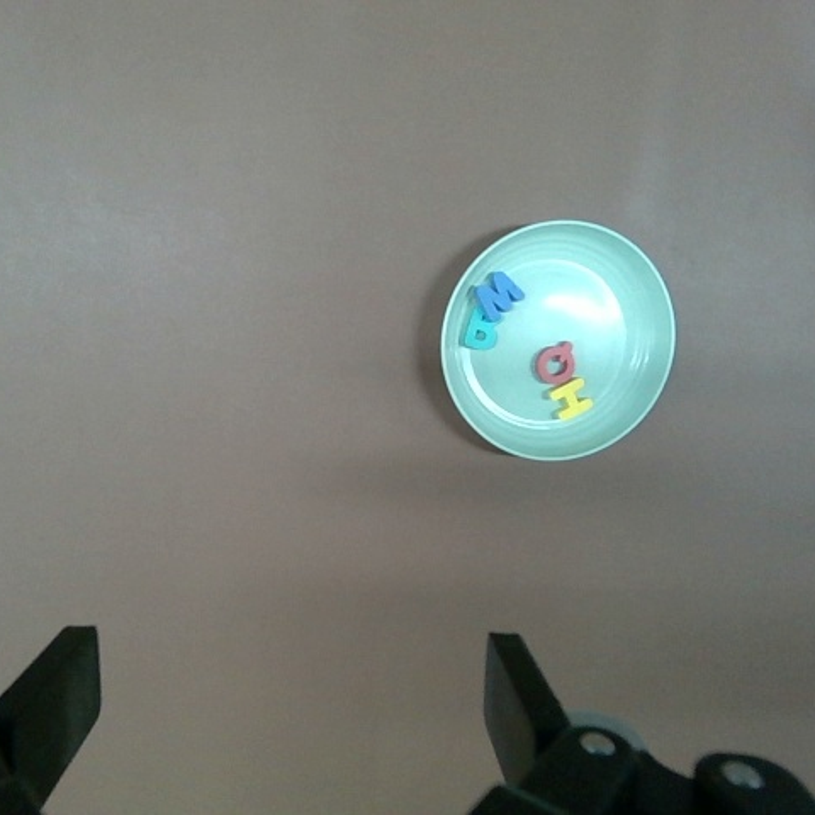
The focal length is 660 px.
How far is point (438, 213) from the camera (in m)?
0.546
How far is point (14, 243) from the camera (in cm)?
52.9
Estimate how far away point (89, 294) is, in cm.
53.9
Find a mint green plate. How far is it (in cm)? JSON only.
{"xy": [559, 281], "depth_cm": 56.0}
